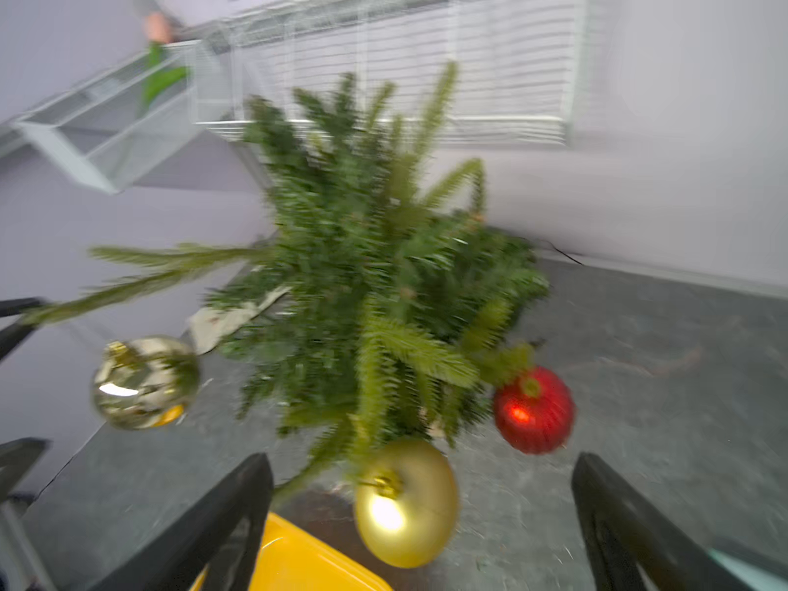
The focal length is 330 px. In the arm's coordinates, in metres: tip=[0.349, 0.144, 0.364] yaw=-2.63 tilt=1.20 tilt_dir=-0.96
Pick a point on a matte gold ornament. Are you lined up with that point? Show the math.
Matte gold ornament: at (408, 493)
Where the gripper would land if lowered vertically: (503, 568)
Gap right in the picture ≈ -0.026 m
Gap up in the picture ≈ 0.012 m
Picture right, in the arm's axes = (cos(yaw), sin(yaw)) = (cos(-2.63), sin(-2.63)) = (-0.872, -0.490)
Picture up, in the arm's axes = (-sin(yaw), cos(yaw)) = (0.490, -0.872)
Move = gap right × picture right + gap up × picture up = -0.026 × (-0.872, -0.490) + 0.012 × (0.490, -0.872) = (0.029, 0.002) m
Goal = tip + move = (0.349, 0.144) + (0.029, 0.002) = (0.378, 0.146) m
Distance to move = √(0.029² + 0.002²) = 0.029 m
Lined up (within 0.02 m)? 0.029 ≥ 0.02, so no
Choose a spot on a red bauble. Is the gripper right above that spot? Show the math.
Red bauble: at (536, 411)
Where the gripper would land if lowered vertically: (503, 568)
Gap right in the picture ≈ 0.045 m
Gap up in the picture ≈ 0.061 m
Picture right, in the arm's axes = (cos(yaw), sin(yaw)) = (cos(-2.63), sin(-2.63)) = (-0.872, -0.490)
Picture up, in the arm's axes = (-sin(yaw), cos(yaw)) = (0.490, -0.872)
Move = gap right × picture right + gap up × picture up = 0.045 × (-0.872, -0.490) + 0.061 × (0.490, -0.872) = (-0.009, -0.075) m
Goal = tip + move = (0.349, 0.144) + (-0.009, -0.075) = (0.340, 0.069) m
Distance to move = √((-0.009)² + (-0.075)²) = 0.076 m
Lined up (within 0.02 m)? 0.076 ≥ 0.02, so no
